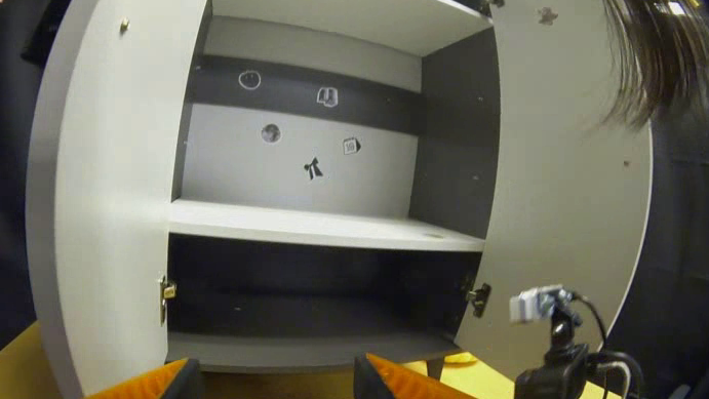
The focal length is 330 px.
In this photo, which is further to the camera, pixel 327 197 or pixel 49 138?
pixel 327 197

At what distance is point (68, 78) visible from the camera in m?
0.081

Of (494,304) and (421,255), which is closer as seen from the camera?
(494,304)

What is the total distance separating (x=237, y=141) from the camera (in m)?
0.592

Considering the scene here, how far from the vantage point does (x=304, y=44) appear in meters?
0.617

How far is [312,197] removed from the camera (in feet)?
2.162

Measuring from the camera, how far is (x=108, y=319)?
14.3cm

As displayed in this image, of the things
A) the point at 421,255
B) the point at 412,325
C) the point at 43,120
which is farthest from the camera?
the point at 421,255

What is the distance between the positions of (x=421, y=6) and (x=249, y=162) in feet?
1.551

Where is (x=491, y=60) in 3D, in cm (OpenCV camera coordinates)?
(26.1, -27.8, 50.7)

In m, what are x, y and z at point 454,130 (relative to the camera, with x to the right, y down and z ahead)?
(0.199, -0.150, 0.613)

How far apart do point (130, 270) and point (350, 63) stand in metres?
0.629

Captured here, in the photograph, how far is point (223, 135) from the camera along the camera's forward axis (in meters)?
0.582

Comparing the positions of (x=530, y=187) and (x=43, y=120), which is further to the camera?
(x=530, y=187)

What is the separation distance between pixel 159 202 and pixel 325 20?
538 mm

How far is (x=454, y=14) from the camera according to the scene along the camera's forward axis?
0.497 m

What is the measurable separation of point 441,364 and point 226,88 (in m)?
0.702

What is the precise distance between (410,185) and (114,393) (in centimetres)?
70.3

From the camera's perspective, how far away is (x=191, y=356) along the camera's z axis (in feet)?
1.077

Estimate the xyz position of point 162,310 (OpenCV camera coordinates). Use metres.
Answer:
(-0.211, 0.145, 0.305)

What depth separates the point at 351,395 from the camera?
459 mm

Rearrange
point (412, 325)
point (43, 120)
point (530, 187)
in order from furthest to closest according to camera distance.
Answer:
point (412, 325) → point (530, 187) → point (43, 120)

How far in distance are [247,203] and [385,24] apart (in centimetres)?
50.0
